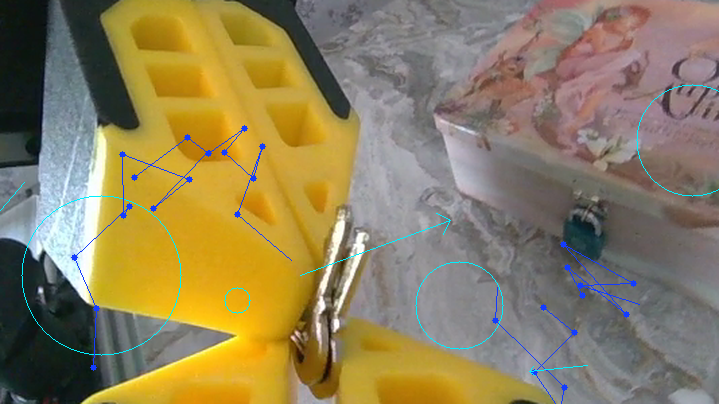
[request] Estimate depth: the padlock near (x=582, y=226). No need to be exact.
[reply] approx. 0.33 m
